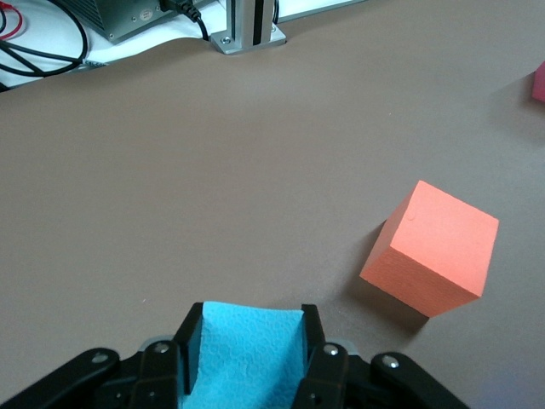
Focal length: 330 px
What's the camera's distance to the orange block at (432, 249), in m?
roughly 0.205 meters

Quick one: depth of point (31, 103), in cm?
roughly 30.9 centimeters

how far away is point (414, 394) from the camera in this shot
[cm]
roughly 9.2 centimeters

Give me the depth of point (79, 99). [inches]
roughly 12.5 inches

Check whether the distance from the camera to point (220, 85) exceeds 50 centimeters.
no

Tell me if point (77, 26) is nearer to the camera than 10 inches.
no

